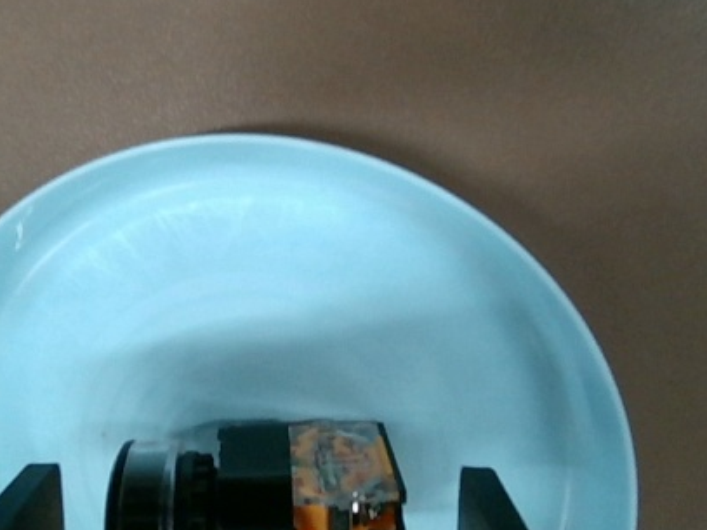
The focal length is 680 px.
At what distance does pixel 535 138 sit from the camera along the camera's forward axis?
160 millimetres

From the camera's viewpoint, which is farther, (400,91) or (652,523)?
(652,523)

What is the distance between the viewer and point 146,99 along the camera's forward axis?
16.0 centimetres

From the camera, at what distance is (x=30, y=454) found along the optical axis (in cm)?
18.1

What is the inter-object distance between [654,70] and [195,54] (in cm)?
10.5

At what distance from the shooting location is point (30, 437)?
0.179m

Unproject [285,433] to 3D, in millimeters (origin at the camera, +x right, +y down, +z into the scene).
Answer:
(-17, 42, 168)

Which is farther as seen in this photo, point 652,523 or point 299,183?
point 652,523

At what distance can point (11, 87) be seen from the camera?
16.1cm

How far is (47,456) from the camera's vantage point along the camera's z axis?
0.594ft

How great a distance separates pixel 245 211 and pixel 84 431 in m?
0.078

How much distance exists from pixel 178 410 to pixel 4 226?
0.065 metres

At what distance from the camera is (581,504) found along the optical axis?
171 mm

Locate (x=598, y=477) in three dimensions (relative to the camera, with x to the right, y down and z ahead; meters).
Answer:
(0.058, 0.051, 0.167)

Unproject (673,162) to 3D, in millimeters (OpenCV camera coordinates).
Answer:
(74, -24, 160)

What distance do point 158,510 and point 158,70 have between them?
0.335 feet

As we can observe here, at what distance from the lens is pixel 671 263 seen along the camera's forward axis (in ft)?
0.545

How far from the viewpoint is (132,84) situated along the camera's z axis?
0.523ft

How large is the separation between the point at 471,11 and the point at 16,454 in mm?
165

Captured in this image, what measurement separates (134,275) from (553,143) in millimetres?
106
